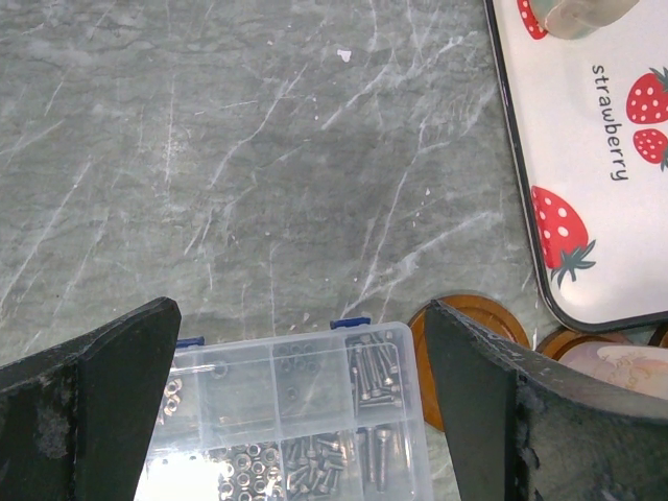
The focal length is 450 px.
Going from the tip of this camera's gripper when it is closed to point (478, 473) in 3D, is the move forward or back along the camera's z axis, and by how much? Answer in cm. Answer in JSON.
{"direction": "back", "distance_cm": 4.5}

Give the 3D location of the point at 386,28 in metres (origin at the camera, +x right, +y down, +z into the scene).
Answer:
(0.045, -0.192, 0.392)

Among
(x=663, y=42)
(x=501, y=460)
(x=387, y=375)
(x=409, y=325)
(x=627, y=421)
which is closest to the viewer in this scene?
(x=627, y=421)

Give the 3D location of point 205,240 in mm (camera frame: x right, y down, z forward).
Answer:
(-101, -8, 348)

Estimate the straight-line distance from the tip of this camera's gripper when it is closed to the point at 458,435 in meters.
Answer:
0.062

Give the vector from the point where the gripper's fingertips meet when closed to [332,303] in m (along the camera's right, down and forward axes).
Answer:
(0.010, 0.023, 0.208)

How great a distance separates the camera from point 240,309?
13.60 inches

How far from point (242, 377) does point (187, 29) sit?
284 mm

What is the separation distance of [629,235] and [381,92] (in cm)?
25.0

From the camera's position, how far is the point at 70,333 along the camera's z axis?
0.324 metres

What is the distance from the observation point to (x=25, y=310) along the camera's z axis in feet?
1.055

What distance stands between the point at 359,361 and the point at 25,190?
283 mm

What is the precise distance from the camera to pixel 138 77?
0.355m

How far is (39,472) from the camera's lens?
0.071m

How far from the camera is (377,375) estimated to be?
32.6 cm

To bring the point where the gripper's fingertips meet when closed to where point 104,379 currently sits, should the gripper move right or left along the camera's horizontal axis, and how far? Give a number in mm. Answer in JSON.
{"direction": "left", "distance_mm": 37}

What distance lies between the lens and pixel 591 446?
2.52 inches

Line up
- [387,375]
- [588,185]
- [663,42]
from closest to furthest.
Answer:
[387,375] → [588,185] → [663,42]

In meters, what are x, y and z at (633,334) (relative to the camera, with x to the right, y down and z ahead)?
(0.256, 0.072, 0.392)

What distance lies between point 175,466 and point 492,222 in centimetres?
31.3

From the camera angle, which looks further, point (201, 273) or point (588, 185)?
point (588, 185)

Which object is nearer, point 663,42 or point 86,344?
point 86,344

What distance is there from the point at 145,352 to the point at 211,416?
23.6 cm

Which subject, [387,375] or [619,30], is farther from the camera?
[619,30]

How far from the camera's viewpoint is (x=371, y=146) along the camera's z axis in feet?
1.236

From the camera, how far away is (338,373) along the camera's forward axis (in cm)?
33.3

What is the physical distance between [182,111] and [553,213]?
0.322m
